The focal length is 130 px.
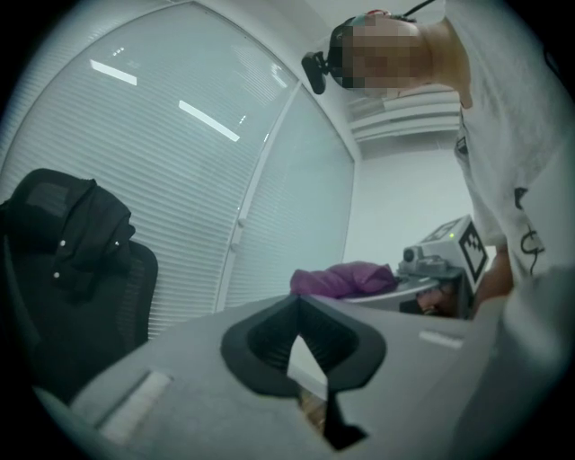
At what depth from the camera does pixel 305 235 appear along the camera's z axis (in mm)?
876

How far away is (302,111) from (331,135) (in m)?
0.42

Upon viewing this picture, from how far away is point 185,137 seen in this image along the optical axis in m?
0.37

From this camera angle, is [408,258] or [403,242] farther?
[403,242]

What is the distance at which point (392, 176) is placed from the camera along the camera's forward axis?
4.386ft

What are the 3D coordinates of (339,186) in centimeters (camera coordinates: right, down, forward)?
(42.7, -38.1, 118.8)

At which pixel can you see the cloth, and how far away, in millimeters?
(345, 278), 117 millimeters

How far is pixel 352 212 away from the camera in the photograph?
137.7cm

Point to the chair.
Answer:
(73, 261)

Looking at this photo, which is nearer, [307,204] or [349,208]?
[307,204]

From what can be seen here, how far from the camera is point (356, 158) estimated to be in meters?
1.49

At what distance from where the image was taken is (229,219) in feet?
1.76

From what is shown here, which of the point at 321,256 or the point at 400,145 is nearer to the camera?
the point at 321,256

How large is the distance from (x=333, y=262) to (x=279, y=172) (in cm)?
88.1

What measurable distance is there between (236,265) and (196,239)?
204 millimetres

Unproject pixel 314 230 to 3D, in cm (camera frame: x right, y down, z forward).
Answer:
(14.8, 2.0, 93.8)

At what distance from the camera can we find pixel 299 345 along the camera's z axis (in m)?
0.44

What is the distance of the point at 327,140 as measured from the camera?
1.05 meters

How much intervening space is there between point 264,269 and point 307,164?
2.345 ft
